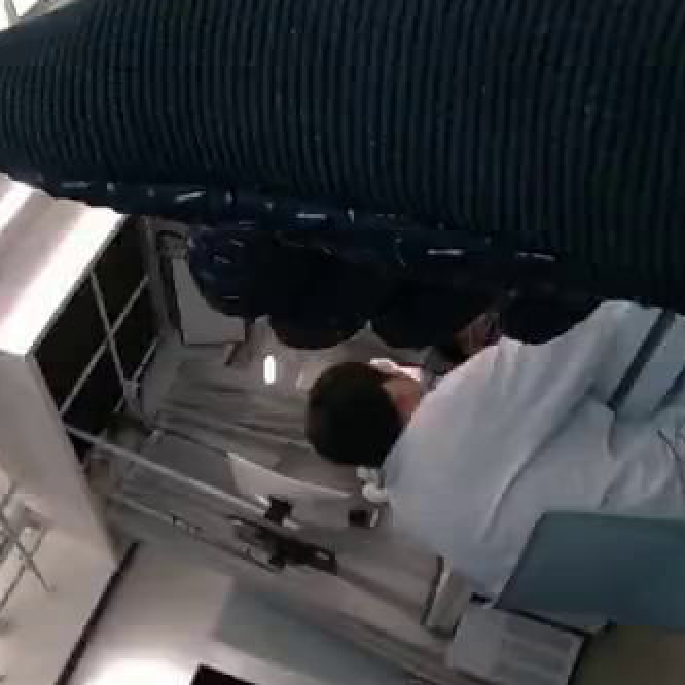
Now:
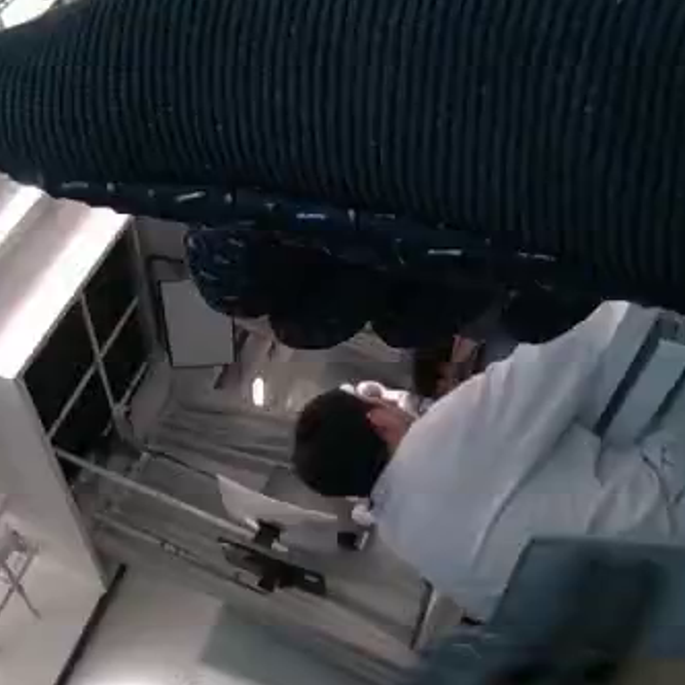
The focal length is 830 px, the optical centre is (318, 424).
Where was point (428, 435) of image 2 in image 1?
[441, 408]
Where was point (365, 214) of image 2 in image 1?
on the gripper
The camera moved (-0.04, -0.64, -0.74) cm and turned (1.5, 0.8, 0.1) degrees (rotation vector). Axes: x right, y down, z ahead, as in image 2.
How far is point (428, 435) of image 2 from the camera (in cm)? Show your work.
Same point in image 1: (441, 408)
Lens distortion: small
Without the rotation = (441, 408) rotated by (-1.5, -0.8, -0.1) degrees = (429, 430)
Parallax in y = 430 − 435 = -5 px, too small to triangulate
Depth by eye ≈ 113.5 cm
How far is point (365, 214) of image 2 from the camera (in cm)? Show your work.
Same point in image 1: it moves with the camera, so can't triangulate
Depth by eye ≈ 7.6 cm
